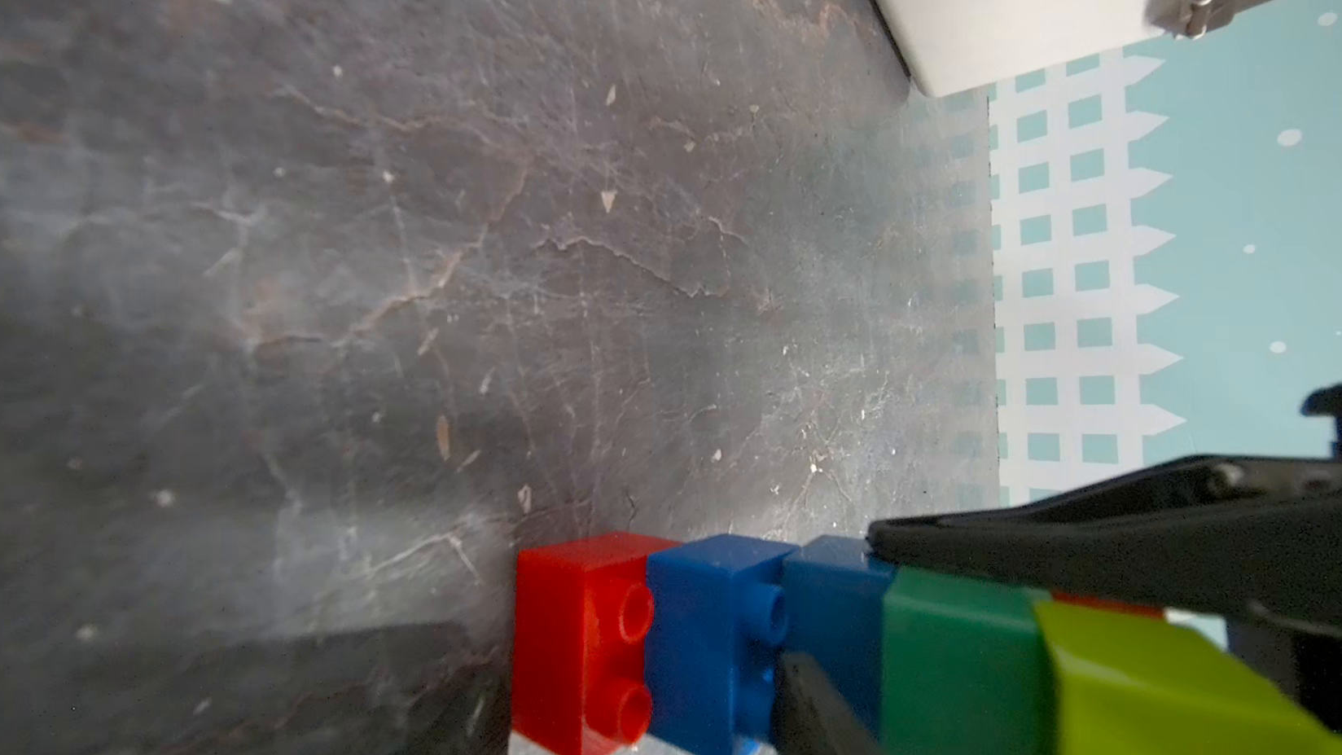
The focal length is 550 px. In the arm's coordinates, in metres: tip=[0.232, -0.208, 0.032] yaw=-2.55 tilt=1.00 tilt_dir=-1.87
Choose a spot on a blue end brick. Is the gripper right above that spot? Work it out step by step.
Blue end brick: pixel (719, 626)
Spot straight below the gripper: (623, 687)
Error right in the picture ~ 0.009 m
Error up in the picture ~ 0.010 m
Picture right, in the arm's axes = (cos(yaw), sin(yaw)) = (cos(-2.55), sin(-2.55)) = (-0.830, -0.558)
Picture up, in the arm's axes = (-sin(yaw), cos(yaw)) = (0.558, -0.830)
Move = error right * picture right + error up * picture up = 0.009 * (-0.830, -0.558) + 0.010 * (0.558, -0.830) = (-0.002, -0.013) m
Target = tip + move = (0.232, -0.208) + (-0.002, -0.013) = (0.230, -0.221) m
Length of the move = sqrt((-0.002)**2 + (-0.013)**2) = 0.013 m
Lined up (within 0.02 m)? 0.013 < 0.02, so yes
